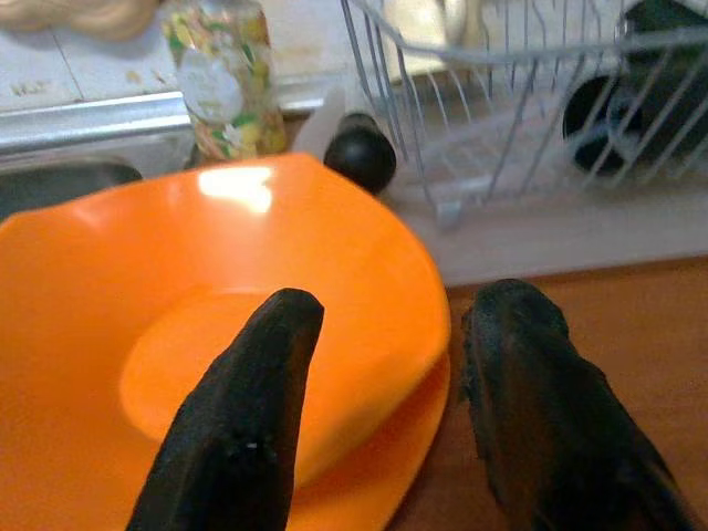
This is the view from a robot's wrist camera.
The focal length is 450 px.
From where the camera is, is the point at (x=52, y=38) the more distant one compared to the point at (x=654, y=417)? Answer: yes
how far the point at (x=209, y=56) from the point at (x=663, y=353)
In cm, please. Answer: 34.8
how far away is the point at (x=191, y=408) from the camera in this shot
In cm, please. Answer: 6.5
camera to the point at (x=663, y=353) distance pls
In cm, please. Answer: 20.2
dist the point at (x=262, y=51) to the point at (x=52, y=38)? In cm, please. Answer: 25.3
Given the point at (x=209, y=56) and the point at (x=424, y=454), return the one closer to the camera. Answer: point at (x=424, y=454)
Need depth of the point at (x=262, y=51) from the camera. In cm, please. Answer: 35.5
